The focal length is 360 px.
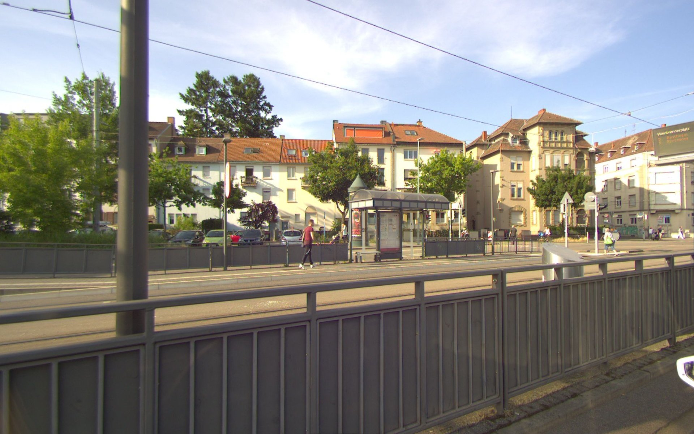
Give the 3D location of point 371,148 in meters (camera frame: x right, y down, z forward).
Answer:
(3.04, -9.43, 49.40)

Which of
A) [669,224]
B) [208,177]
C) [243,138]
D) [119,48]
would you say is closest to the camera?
[119,48]

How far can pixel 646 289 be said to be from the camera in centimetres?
365

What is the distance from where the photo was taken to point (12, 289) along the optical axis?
7.87 m

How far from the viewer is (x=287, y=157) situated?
4822 cm

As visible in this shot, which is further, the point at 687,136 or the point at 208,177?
the point at 208,177

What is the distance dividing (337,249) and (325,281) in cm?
503

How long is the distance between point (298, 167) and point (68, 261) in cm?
3870

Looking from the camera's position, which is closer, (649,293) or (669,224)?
(649,293)

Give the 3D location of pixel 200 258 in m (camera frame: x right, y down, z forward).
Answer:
(-5.20, 1.28, 12.45)

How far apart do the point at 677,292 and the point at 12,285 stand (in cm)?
1200

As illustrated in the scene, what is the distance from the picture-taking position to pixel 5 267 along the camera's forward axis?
9871 mm

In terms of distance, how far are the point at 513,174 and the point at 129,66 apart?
56239 mm

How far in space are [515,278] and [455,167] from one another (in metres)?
29.1

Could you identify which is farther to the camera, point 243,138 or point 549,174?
point 243,138

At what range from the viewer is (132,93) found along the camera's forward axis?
139cm

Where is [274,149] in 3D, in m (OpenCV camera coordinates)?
(-10.53, -9.40, 49.73)

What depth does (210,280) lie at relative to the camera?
32.4 ft

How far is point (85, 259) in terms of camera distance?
425 inches

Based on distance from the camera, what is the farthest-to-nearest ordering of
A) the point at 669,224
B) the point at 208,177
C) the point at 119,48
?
the point at 669,224 > the point at 208,177 > the point at 119,48

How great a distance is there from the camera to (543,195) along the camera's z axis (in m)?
42.5

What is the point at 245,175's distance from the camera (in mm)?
51767

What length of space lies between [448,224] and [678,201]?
47632 millimetres
